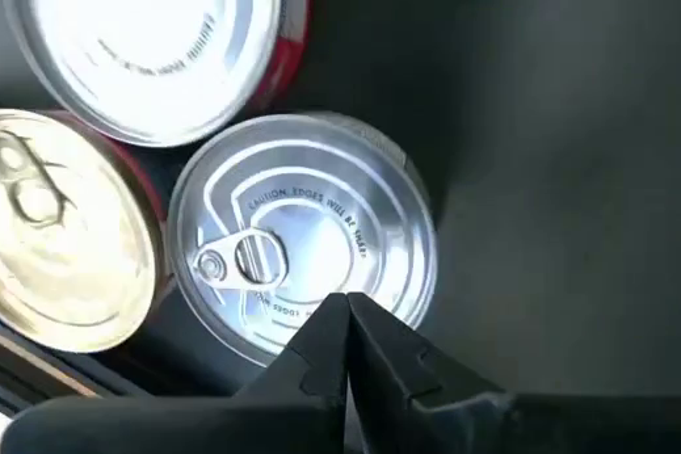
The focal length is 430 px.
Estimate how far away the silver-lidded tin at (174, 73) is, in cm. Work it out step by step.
Real span ≈ 7.5 cm
Edges: (37, 73), (293, 73)
Span in the image = 293 - 37 = 256 px
Distance from the camera = focal length × real span / span in the image = 430 × 7.5 / 256 = 12.6 cm
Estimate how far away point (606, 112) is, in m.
0.124
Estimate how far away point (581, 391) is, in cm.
15.8
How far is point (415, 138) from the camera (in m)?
0.140
